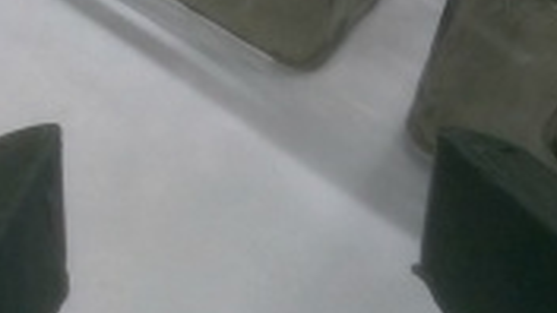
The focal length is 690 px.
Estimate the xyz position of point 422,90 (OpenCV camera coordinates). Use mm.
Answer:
(38, -18, 190)

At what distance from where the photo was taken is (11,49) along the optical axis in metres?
0.223

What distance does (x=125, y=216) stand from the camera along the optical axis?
19.6cm

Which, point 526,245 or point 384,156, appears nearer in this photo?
point 526,245

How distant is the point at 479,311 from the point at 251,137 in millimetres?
124

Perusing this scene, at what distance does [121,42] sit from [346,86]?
2.95 inches

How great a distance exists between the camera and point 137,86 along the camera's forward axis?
217 mm

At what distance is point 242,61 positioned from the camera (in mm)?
222

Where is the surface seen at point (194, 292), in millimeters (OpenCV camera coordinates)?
(-23, 37, 186)

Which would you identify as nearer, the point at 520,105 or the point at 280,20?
the point at 520,105

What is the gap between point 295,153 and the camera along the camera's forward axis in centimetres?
20.7

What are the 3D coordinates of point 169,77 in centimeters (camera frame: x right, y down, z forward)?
(-3.5, -2.6, 21.9)

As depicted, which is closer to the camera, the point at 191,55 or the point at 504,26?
the point at 504,26

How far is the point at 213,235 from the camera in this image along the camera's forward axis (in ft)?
0.636

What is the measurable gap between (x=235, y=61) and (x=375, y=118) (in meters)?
0.047

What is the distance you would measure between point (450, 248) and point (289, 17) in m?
0.114

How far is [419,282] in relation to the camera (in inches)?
7.47

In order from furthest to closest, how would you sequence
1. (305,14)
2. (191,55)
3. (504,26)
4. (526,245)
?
(191,55) → (305,14) → (504,26) → (526,245)

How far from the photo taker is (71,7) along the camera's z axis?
232mm

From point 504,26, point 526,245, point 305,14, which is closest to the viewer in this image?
point 526,245

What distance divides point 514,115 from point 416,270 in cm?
4.9

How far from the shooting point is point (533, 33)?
14.8cm
